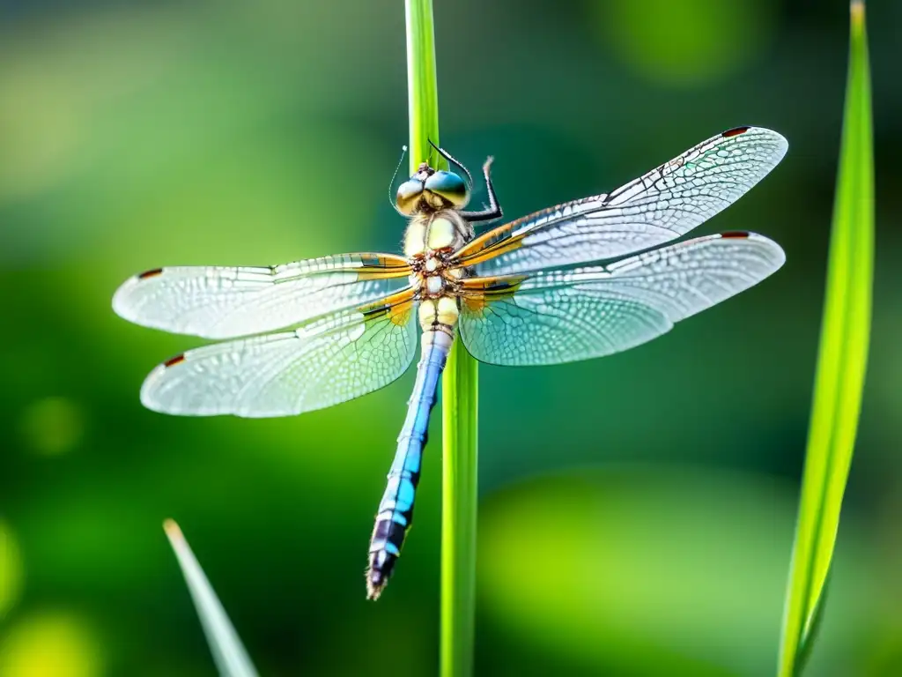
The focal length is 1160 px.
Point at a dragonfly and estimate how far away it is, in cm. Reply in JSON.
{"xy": [455, 298], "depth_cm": 12.4}
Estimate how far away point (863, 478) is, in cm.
14.9
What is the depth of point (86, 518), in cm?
14.0
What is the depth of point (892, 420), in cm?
15.1
